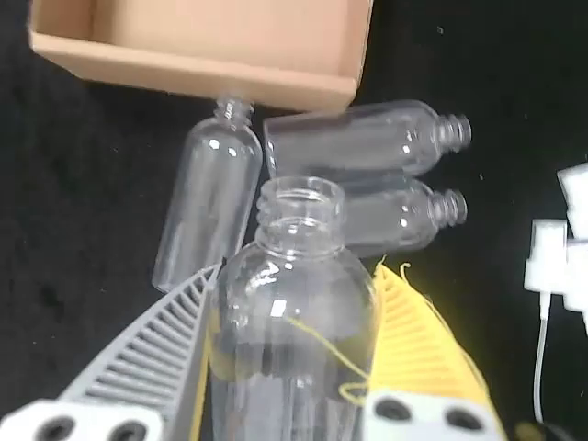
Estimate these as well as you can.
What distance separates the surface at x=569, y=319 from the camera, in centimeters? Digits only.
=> 25.7
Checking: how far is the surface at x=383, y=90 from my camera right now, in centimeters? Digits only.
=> 25.4
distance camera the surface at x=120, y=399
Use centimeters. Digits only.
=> 8.1
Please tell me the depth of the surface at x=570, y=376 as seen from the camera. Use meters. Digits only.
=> 0.256
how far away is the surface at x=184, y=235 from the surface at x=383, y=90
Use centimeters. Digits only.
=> 14.7
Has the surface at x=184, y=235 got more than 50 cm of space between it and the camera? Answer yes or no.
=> No.
